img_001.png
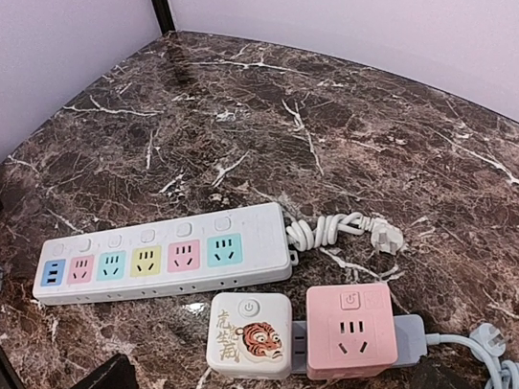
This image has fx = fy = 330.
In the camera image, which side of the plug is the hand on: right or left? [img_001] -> left
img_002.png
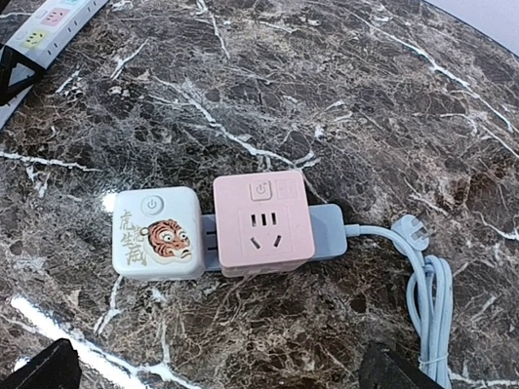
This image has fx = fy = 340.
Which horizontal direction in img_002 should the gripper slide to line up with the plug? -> left
